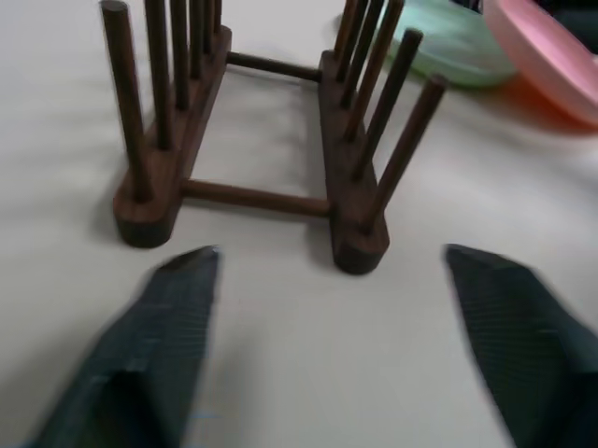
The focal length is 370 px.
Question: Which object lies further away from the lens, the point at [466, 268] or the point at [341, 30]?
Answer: the point at [341, 30]

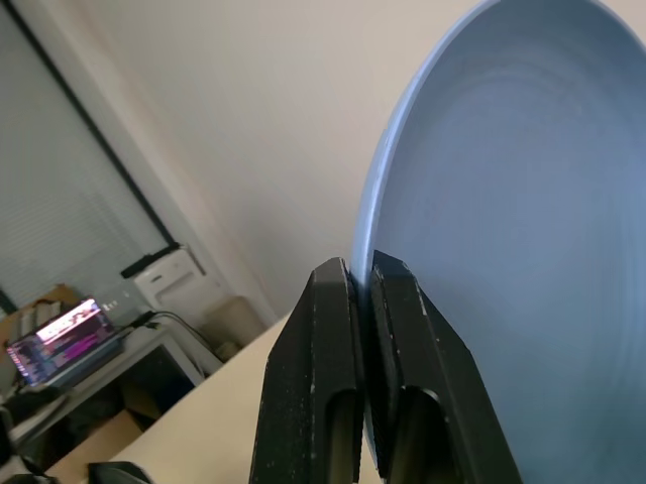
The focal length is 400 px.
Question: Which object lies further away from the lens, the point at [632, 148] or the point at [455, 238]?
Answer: the point at [632, 148]

